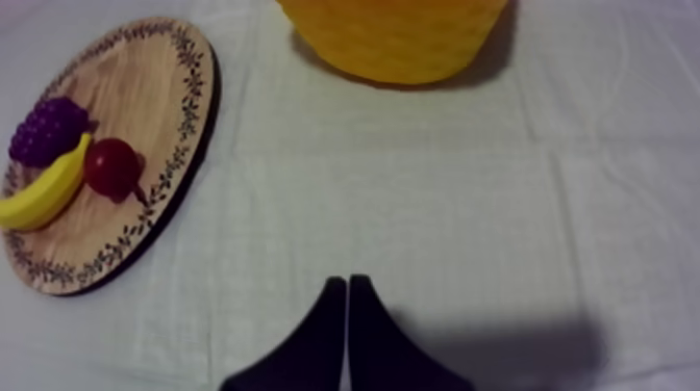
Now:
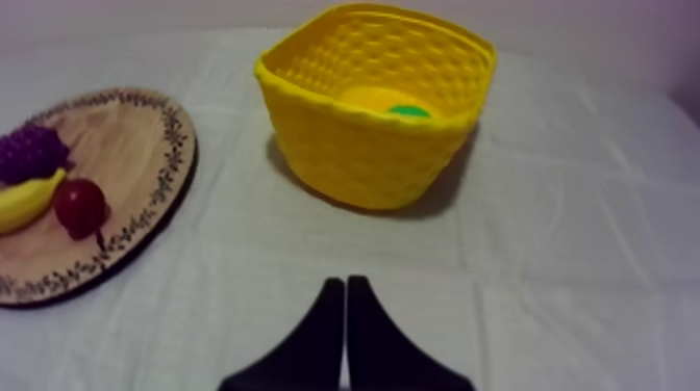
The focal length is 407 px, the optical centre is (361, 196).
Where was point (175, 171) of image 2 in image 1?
[198, 95]
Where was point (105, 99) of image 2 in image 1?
[111, 42]
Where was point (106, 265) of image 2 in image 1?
[153, 221]
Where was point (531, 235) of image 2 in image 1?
[601, 88]
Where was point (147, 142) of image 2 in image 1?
[163, 74]
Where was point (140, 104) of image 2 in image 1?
[146, 35]
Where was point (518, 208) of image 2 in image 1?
[581, 58]
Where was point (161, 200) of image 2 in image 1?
[191, 132]
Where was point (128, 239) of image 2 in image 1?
[168, 186]
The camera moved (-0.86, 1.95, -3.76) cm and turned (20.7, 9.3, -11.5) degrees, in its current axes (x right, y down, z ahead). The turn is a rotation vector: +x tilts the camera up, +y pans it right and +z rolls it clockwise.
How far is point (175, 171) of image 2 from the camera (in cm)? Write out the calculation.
Match in image 1: (198, 95)
Lens distortion: too large to triangulate
Depth by eye ≈ 33.4 cm
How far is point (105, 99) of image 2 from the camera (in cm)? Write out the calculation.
Match in image 1: (111, 42)
Lens distortion: too large to triangulate
Depth by eye ≈ 41.1 cm
